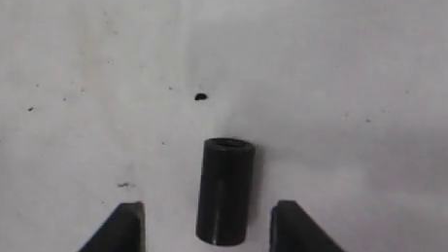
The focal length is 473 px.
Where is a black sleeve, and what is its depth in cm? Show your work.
Pixel: (226, 191)
Edges: (219, 245), (231, 138)
Span in pixels = sqrt((231 - 219)^2 + (245 - 138)^2) = 108 px
Real span: about 3.7 cm
Depth = focal length * real span / span in pixels = 473 * 3.7 / 108 = 16.2 cm
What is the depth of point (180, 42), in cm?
17.1
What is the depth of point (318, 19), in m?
0.162
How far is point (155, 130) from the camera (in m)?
0.176
